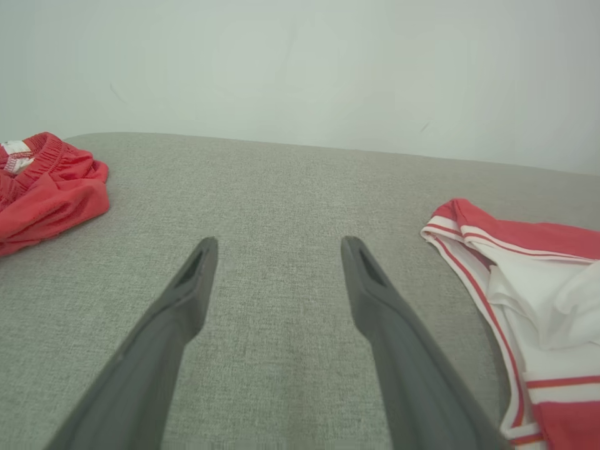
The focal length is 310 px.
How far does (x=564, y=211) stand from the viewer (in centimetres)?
34.0

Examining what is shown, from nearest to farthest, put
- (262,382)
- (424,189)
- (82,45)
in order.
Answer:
(262,382), (424,189), (82,45)

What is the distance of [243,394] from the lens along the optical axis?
153 millimetres

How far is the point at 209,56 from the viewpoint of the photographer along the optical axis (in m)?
0.514

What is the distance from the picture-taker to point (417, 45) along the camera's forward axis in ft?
1.725

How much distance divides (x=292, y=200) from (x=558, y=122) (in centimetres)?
61.6

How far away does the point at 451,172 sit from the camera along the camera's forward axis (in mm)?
397

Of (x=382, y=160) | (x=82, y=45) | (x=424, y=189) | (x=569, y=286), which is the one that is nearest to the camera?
(x=569, y=286)

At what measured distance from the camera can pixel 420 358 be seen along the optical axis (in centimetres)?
6.8

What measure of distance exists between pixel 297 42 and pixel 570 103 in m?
0.516

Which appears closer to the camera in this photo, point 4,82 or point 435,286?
point 435,286

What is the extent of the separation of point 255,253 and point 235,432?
119 millimetres

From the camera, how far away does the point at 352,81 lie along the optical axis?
55.0 centimetres

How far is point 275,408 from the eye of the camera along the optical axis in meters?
0.150

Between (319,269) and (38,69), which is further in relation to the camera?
(38,69)

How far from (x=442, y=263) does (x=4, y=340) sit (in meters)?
0.298

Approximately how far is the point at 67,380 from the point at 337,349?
0.488 ft

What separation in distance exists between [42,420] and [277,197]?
22.8 cm

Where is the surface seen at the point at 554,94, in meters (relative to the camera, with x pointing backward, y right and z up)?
(-0.579, 0.460, 0.237)

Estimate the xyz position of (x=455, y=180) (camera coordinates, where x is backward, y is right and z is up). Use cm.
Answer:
(-37.2, 18.1, 5.1)

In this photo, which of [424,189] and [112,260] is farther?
[424,189]

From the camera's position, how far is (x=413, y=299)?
21.1cm

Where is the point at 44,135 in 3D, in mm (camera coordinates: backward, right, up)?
(-289, -264, 93)
